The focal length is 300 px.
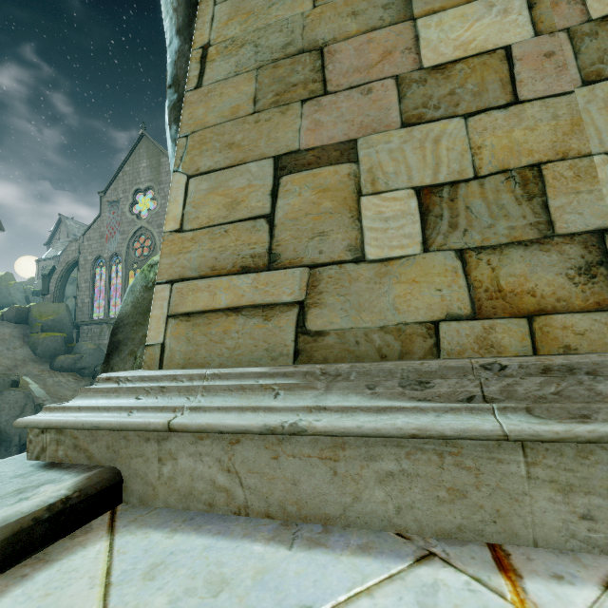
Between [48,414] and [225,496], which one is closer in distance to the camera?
[225,496]

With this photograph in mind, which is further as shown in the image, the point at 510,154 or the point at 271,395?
the point at 510,154

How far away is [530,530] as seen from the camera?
84 cm

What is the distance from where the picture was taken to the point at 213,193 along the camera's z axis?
176cm

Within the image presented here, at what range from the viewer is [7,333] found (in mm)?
26844

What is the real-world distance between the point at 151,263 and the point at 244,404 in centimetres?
227

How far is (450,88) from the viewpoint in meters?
1.47

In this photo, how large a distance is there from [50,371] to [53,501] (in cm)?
3248

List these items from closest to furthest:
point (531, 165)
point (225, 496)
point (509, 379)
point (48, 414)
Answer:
point (509, 379), point (225, 496), point (531, 165), point (48, 414)

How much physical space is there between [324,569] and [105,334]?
36.1m

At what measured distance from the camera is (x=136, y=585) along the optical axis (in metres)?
0.77

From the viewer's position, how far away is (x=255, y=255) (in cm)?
159

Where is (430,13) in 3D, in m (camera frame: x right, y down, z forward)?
(0.66, -1.52, 1.59)

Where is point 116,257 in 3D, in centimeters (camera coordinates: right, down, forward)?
(-2004, -492, 3247)

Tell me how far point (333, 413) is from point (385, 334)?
442 mm

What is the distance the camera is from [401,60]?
1.58 m

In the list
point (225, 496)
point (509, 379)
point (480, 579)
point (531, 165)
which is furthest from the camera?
point (531, 165)

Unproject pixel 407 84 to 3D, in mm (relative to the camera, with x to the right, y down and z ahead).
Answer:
(523, -1117, 1544)

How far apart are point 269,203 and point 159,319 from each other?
0.88 m

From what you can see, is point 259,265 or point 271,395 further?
point 259,265

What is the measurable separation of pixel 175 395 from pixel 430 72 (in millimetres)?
1977

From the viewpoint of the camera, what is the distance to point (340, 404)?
1.06m

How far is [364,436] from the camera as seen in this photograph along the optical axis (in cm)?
96
